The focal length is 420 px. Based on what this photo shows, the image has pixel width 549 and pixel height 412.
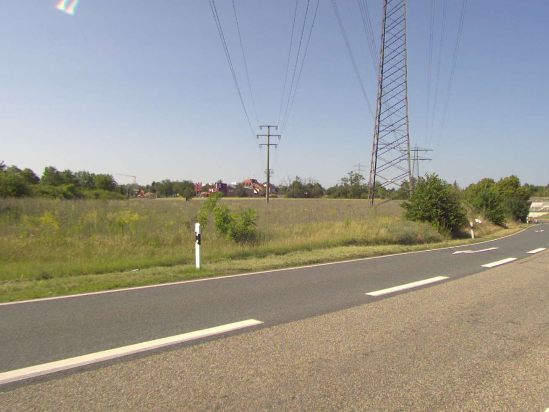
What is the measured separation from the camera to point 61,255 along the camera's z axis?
37.8 feet

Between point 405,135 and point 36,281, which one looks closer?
point 36,281

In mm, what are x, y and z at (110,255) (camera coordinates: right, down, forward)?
(-4762, 1375, 12082)

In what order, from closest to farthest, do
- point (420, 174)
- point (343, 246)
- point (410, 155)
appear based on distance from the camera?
point (343, 246) → point (420, 174) → point (410, 155)

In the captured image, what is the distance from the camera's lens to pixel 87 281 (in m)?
8.55

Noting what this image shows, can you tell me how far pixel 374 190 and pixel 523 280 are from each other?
60492 millimetres

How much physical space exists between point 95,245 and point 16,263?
2.89 meters

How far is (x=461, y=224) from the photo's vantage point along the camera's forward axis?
28767 mm

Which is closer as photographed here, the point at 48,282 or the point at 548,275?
the point at 48,282

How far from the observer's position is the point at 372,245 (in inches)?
695

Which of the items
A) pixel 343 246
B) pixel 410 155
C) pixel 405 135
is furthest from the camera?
pixel 410 155

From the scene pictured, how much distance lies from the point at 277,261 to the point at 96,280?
5.15 m

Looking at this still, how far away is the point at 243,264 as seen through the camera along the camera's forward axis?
11.1m

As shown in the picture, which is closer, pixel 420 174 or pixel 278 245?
pixel 278 245

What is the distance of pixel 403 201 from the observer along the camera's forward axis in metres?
29.2

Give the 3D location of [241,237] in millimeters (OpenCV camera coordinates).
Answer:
(-1226, 1142, 15638)

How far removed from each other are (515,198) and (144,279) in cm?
7464

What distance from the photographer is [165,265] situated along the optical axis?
11.1 metres

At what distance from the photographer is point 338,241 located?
53.8 ft

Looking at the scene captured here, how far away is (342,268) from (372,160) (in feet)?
178

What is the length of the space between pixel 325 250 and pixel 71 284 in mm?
8668

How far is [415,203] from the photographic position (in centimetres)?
2802

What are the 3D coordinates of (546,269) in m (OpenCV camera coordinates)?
(7.13, 1.60, 10.92)
